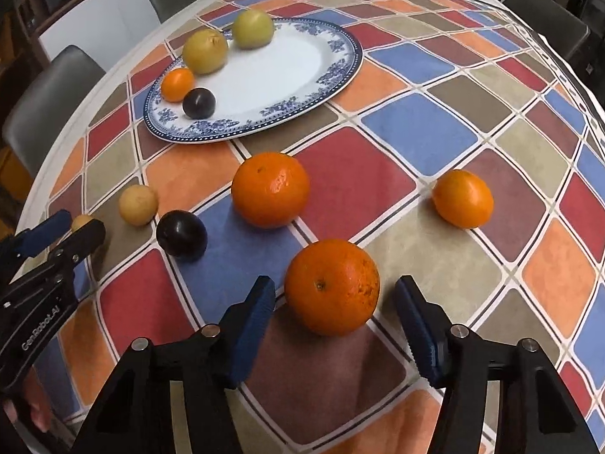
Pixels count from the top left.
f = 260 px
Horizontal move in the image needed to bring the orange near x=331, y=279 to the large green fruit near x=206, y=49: left.
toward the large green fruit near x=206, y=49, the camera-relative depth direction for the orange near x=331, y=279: farther
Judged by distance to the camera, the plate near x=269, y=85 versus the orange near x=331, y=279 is farther.
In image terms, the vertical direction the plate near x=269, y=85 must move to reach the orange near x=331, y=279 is down.
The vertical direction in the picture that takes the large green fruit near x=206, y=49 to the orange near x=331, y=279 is down.
